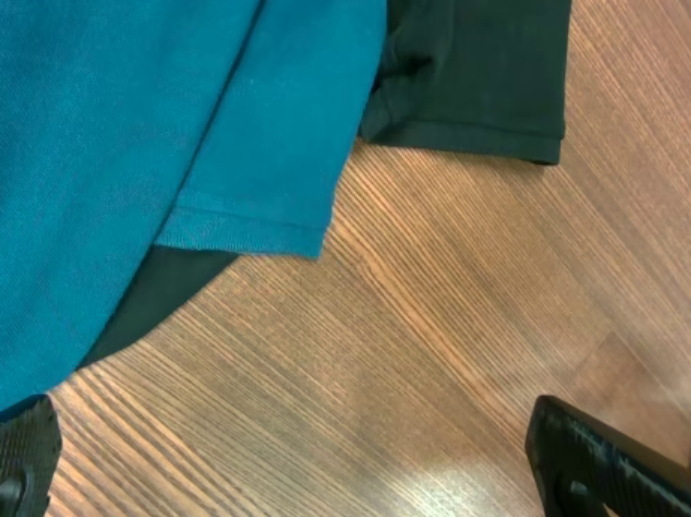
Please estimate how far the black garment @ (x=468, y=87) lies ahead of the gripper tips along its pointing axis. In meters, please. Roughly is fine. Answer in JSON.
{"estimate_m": 0.19}

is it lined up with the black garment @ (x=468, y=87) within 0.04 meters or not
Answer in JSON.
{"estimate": false}

